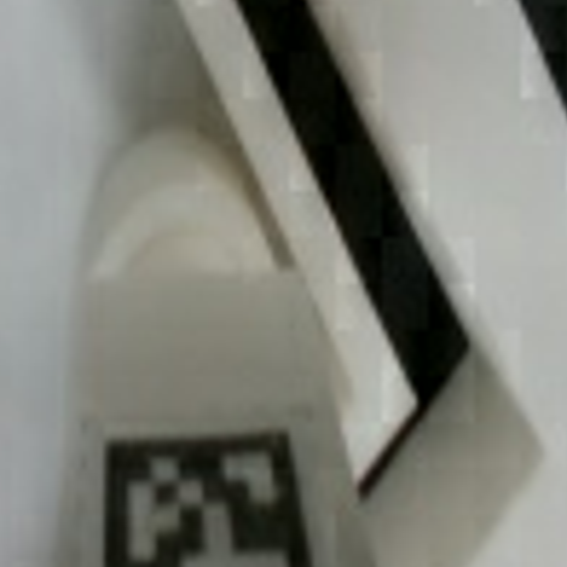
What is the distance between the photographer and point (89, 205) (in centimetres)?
15.3

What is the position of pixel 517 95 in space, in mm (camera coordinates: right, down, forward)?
(33, -15, 136)

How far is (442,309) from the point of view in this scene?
168 mm

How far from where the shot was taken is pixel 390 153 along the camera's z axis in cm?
13.6

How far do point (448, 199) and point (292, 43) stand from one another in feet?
0.11

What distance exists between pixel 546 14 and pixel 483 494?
50 millimetres

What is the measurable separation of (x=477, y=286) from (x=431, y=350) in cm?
2.9

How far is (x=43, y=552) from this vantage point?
160 millimetres

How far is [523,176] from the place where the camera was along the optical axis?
0.453 feet

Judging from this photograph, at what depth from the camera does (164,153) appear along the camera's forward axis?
0.464ft

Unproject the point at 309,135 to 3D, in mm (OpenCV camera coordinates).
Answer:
(4, -14, 158)

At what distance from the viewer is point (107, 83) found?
0.15 meters

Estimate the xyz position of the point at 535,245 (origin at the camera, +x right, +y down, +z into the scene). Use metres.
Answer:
(0.036, -0.003, 0.140)

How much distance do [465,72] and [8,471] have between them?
85 mm

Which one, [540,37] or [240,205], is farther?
[540,37]

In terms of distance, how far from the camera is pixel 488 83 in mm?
135

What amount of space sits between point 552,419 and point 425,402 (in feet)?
0.09

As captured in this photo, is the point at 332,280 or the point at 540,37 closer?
the point at 332,280

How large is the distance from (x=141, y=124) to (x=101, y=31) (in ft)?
0.04

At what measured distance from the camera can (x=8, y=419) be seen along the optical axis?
156mm
